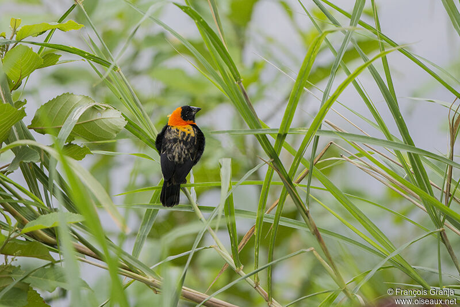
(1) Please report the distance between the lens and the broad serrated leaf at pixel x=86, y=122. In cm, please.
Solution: 73.9 cm
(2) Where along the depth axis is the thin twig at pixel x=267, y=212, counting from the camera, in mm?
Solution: 812 mm
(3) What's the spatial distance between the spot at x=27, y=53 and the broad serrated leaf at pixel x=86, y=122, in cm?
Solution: 10.4 cm
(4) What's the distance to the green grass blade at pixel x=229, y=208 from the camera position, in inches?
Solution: 29.0 in
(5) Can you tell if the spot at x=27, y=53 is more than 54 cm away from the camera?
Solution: Yes
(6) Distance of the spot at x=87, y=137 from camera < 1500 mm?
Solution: Yes
